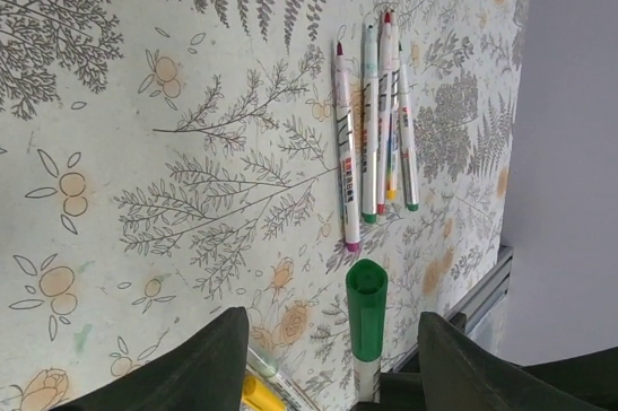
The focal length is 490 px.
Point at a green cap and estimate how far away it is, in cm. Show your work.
Position in the image: (365, 274)
Edge pixels: (348, 311), (384, 311)
Size in pixels = 384 - 348 = 36 px
Real size ≈ 1.1 cm
Distance from the camera = focal length · real size / size in pixels = 490 · 1.1 / 36 = 15.0 cm
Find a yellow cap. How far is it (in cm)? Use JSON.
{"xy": [258, 398], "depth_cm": 28.3}
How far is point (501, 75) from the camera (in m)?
0.54
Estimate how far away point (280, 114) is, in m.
0.26
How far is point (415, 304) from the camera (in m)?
0.48
